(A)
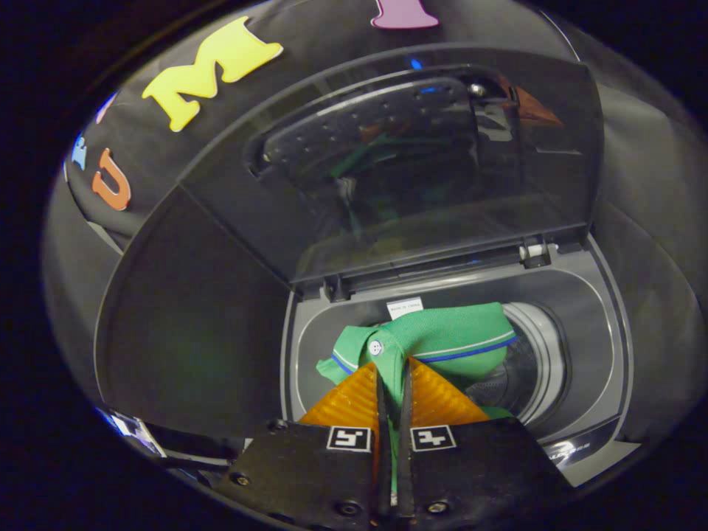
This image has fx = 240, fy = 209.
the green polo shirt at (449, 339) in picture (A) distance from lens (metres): 0.136
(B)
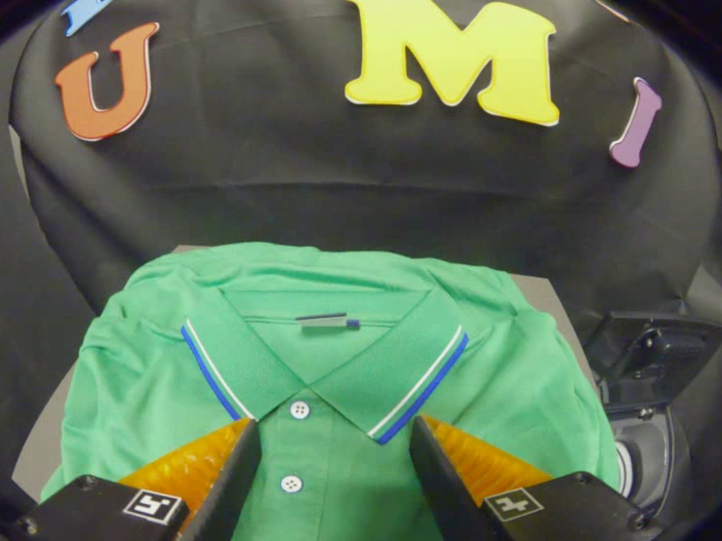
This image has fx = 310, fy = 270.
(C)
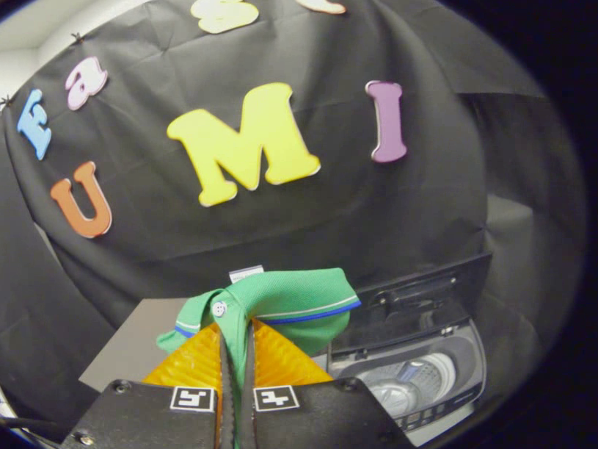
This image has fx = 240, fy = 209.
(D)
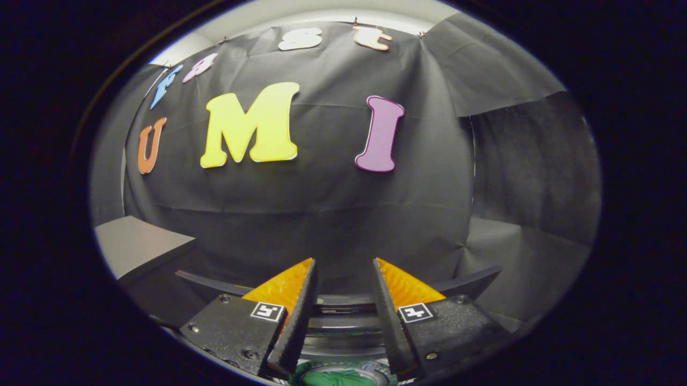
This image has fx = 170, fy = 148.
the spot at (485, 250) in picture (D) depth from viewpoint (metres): 0.419
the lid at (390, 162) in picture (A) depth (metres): 0.160
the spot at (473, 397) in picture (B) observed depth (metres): 0.147
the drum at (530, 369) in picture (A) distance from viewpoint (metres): 0.196
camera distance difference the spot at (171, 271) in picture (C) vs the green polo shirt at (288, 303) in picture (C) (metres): 0.620
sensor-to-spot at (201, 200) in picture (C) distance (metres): 0.642
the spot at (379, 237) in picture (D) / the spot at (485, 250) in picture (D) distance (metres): 0.409
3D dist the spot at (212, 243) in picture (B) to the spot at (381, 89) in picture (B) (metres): 0.493
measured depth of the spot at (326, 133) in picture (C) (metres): 0.609
